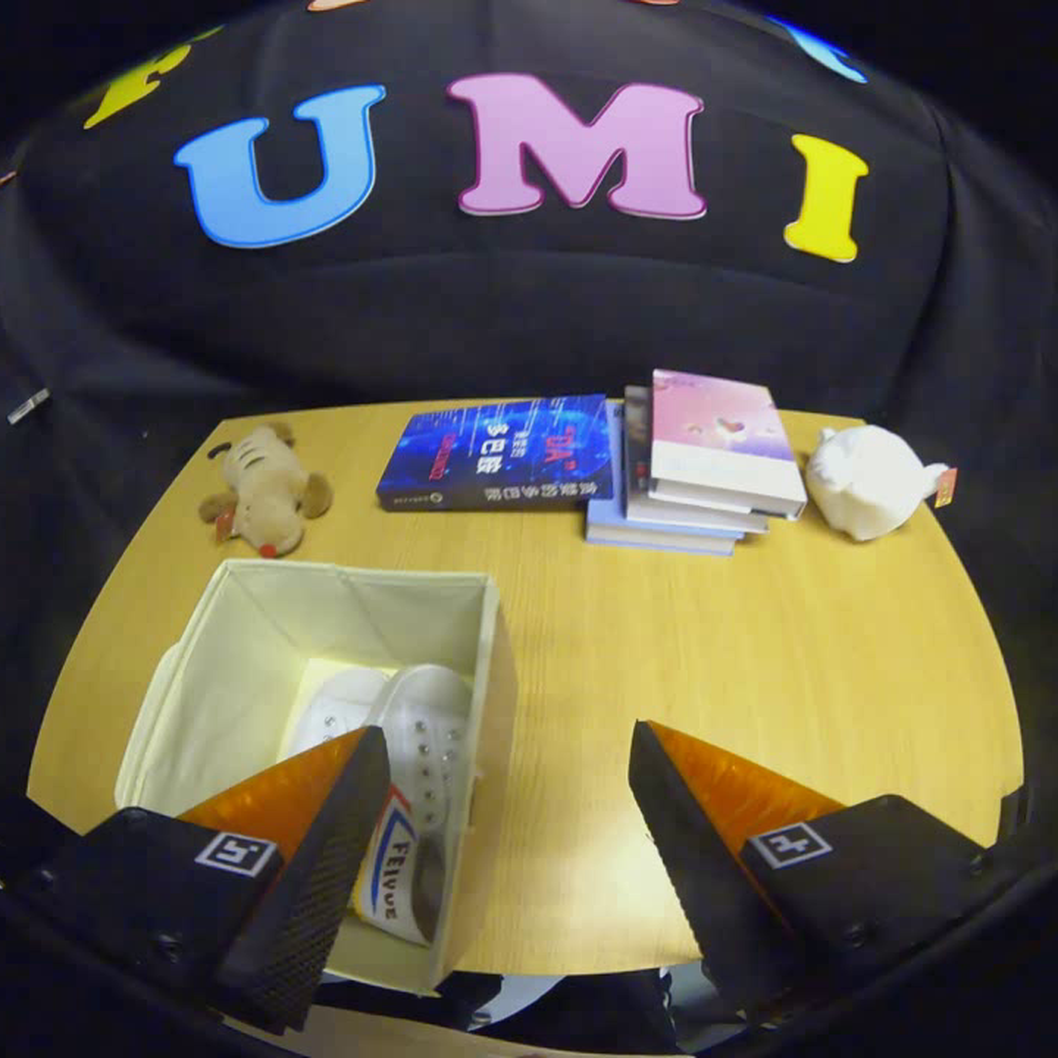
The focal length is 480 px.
[request] State whether the box at (287, 619) lies to the right or left of the white soft toy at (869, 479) as seen in the image.
[reply] left
[request] Which direction, right or left, would a robot push the blue book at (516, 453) to get it to the white soft toy?
[reply] right
[request] For reaching the box at (287, 619), does the blue book go up or down in the picture?
[reply] down
[request] The blue book doesn't move, so does the box at (287, 619) have to travel farther from the camera or closer to the camera to get to it?
[reply] farther
